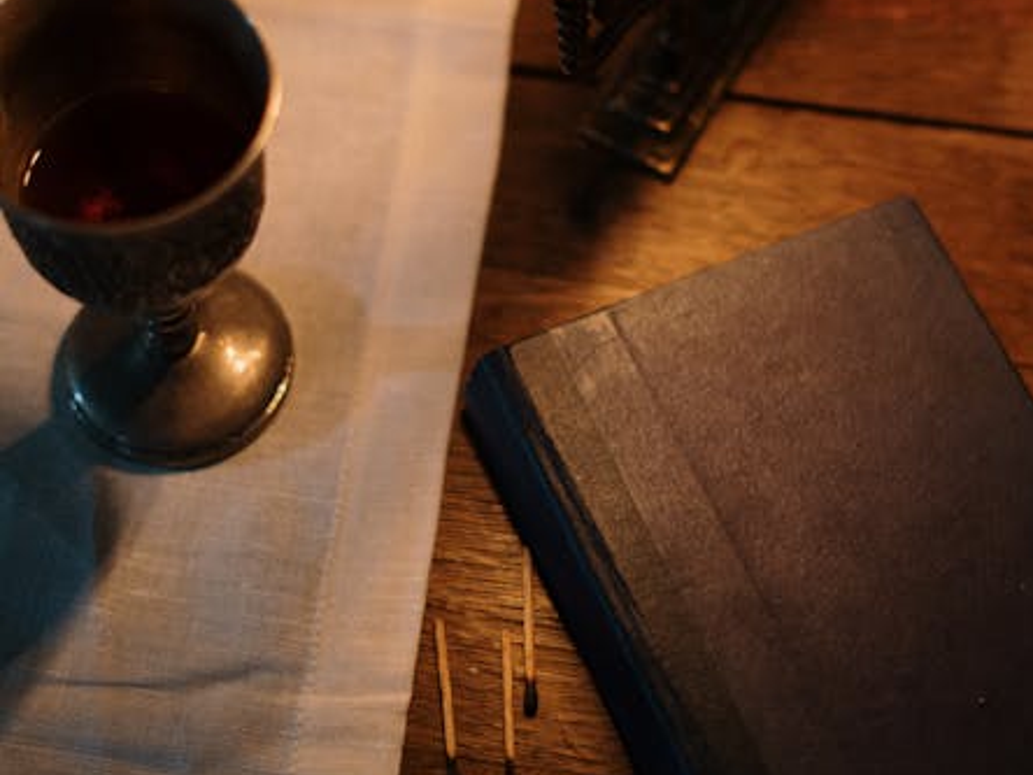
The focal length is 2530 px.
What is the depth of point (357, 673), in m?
0.660
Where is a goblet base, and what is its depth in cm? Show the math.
Pixel: (177, 382)
Edges: (61, 406), (291, 350)
Apparent span = sqrt((291 - 61)^2 + (406 - 350)^2) = 237 px
Physical span ≈ 6.4 cm
Distance from the camera = focal length * physical span / apparent span = 2530 * 6.4 / 237 = 68.3 cm
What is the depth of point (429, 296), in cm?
71.3
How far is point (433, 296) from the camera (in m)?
0.713
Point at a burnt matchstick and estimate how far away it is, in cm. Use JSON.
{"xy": [447, 713], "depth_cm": 65.0}
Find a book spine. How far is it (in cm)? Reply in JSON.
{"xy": [615, 657], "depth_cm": 64.1}
